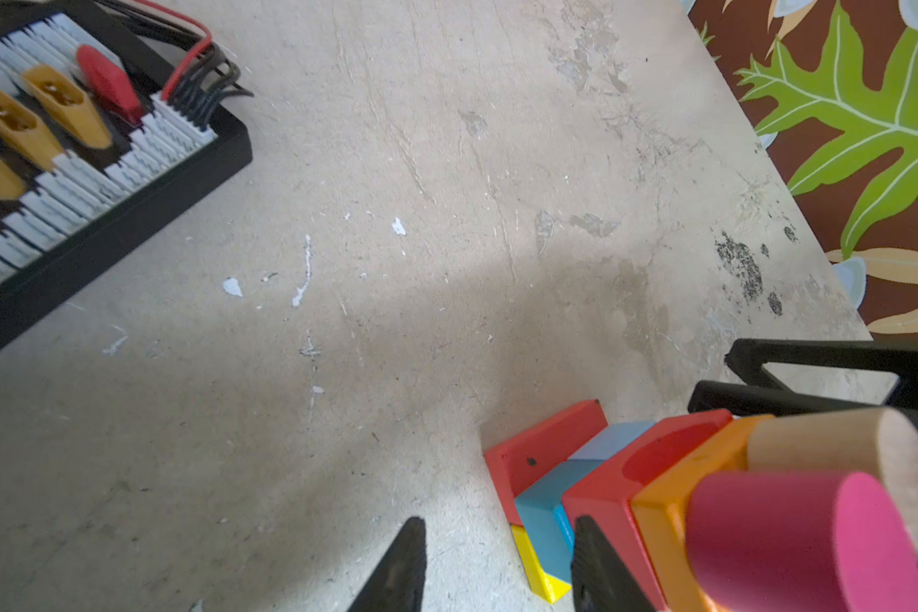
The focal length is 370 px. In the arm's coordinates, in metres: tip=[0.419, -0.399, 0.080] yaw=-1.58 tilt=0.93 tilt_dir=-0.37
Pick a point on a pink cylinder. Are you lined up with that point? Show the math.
Pink cylinder: at (803, 557)
Going straight down, the gripper lands at: (427, 525)
Gap right in the image ≈ 0.036 m
Gap up in the image ≈ 0.000 m
Image right, in the arm's axes = (cos(yaw), sin(yaw)) = (cos(-1.58), sin(-1.58)) = (-0.009, -1.000)
Image up, in the arm's axes = (-sin(yaw), cos(yaw)) = (1.000, -0.009)
Move = gap right × image right + gap up × image up = 0.036 × (-0.009, -1.000) + 0.000 × (1.000, -0.009) = (0.000, -0.036) m
Goal = tip + move = (0.419, -0.399) + (0.000, -0.036) = (0.419, -0.435) m
Length of the move = √(0.000² + (-0.036)²) = 0.036 m
Lined up (within 0.02 m)? 0.036 ≥ 0.02, so no
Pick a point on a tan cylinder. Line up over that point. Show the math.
Tan cylinder: at (865, 439)
Going straight down, the gripper lands at: (427, 525)
Gap right in the image ≈ 0.065 m
Gap up in the image ≈ 0.021 m
Image right, in the arm's axes = (cos(yaw), sin(yaw)) = (cos(-1.58), sin(-1.58)) = (-0.009, -1.000)
Image up, in the arm's axes = (-sin(yaw), cos(yaw)) = (1.000, -0.009)
Move = gap right × image right + gap up × image up = 0.065 × (-0.009, -1.000) + 0.021 × (1.000, -0.009) = (0.020, -0.065) m
Goal = tip + move = (0.419, -0.399) + (0.020, -0.065) = (0.439, -0.464) m
Length of the move = √(0.020² + (-0.065)²) = 0.068 m
Lined up already (within 0.02 m)? 0.068 ≥ 0.02, so no
